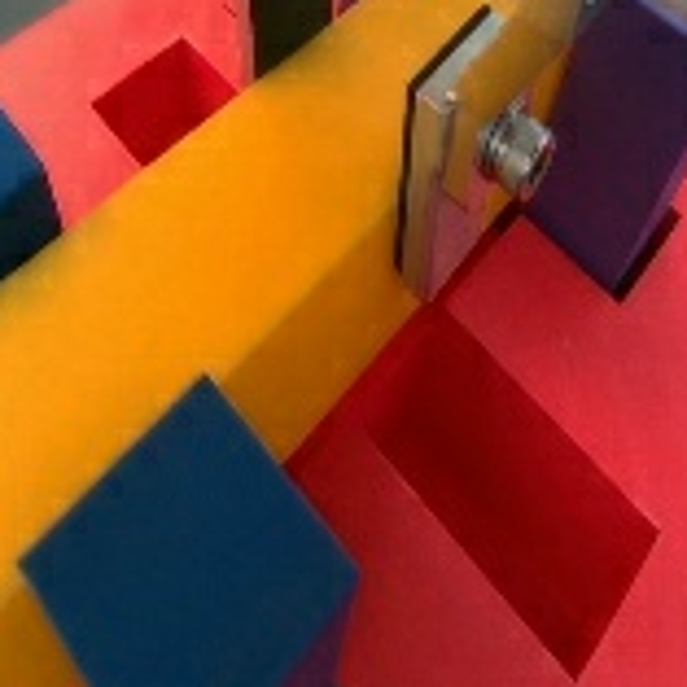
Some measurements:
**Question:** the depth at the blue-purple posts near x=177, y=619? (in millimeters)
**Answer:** 79 mm

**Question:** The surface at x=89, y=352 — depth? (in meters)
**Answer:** 0.10 m

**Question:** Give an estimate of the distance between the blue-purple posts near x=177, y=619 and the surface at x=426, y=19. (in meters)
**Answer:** 0.11 m

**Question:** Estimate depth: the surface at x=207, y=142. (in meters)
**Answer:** 0.13 m

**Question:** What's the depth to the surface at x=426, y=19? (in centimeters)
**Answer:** 15 cm

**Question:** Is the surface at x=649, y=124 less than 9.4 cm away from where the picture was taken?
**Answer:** No

